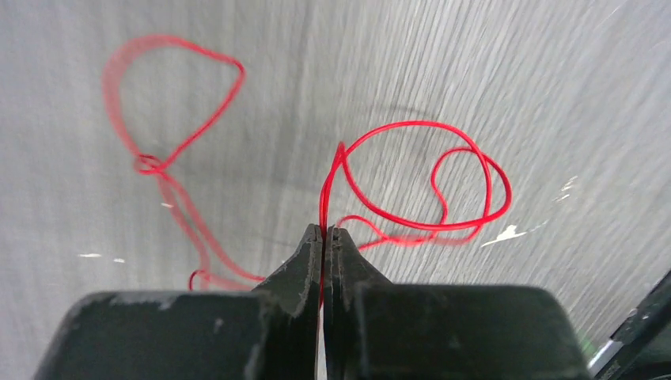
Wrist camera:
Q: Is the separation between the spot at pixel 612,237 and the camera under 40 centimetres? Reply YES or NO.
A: YES.
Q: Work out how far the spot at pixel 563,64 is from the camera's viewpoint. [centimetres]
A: 14.7 centimetres from the camera.
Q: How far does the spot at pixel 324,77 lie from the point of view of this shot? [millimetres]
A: It's 154 millimetres away.
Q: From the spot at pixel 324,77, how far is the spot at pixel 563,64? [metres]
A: The distance is about 0.104 metres.
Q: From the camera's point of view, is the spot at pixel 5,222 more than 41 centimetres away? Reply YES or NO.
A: NO.
